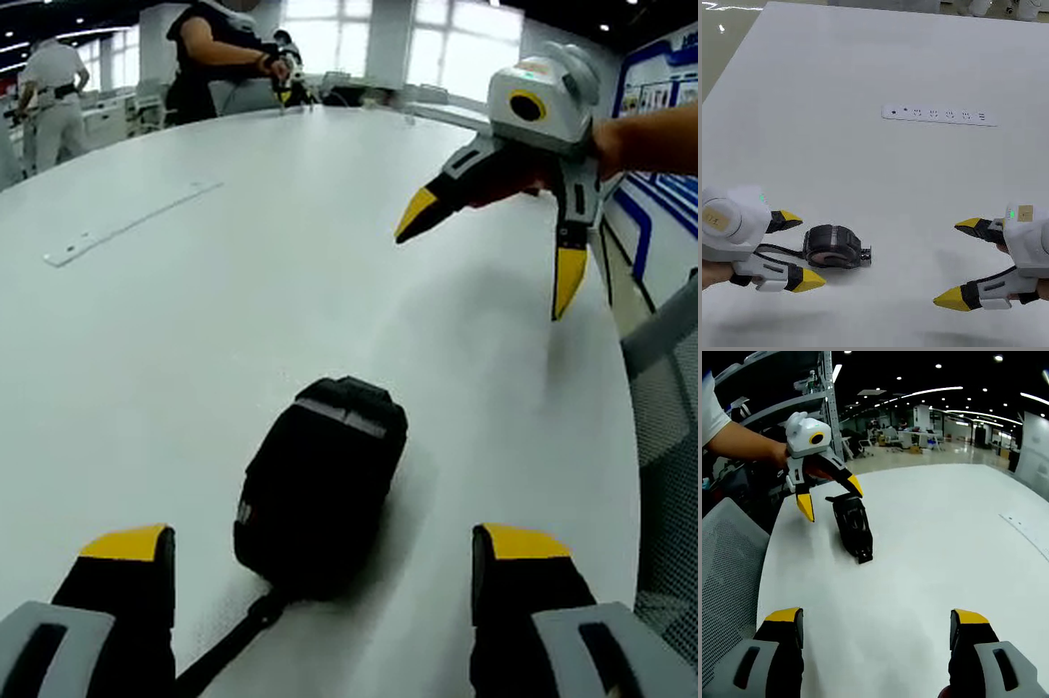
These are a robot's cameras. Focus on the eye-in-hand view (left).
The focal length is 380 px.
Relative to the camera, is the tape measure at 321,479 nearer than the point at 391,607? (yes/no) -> Yes.
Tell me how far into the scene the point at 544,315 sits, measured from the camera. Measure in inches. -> 13.6 inches.
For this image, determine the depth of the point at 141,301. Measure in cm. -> 29.3 centimetres.
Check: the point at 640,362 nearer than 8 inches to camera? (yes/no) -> No.
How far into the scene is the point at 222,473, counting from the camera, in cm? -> 18.9 centimetres.
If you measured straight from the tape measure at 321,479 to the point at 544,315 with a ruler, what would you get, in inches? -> 12.7 inches.
